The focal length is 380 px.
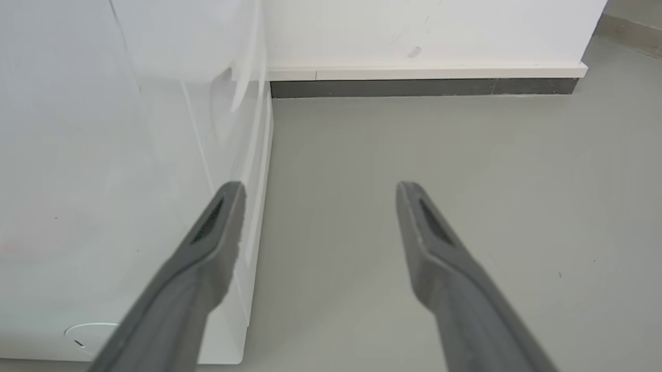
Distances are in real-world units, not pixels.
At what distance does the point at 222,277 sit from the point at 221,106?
0.947 feet

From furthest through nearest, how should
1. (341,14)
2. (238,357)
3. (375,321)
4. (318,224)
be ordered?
1. (341,14)
2. (318,224)
3. (375,321)
4. (238,357)

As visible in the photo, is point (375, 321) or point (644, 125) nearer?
point (375, 321)

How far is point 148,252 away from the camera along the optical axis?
0.895ft

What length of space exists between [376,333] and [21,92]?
0.45 m

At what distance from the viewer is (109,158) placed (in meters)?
0.21

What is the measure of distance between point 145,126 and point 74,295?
8.36 inches

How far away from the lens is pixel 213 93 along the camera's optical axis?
31.9cm

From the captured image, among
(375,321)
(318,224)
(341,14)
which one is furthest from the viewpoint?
(341,14)

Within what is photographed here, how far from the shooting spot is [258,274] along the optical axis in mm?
557

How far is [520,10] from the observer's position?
742 mm

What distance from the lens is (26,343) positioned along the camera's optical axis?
0.39 meters

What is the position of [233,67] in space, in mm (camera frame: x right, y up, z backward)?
(-105, 128, -403)

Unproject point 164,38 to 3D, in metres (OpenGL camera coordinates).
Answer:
(-0.094, 0.083, -0.208)

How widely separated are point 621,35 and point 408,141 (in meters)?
0.83

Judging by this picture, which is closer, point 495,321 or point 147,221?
point 495,321

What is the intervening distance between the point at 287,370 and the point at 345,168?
1.202ft

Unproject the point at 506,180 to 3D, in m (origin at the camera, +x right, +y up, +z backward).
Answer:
(0.310, 0.011, -0.691)

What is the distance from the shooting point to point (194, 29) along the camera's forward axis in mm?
266

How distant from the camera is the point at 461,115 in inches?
32.65

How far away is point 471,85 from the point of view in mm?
854

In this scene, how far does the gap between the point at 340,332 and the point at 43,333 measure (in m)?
0.33

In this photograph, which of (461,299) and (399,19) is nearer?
(461,299)
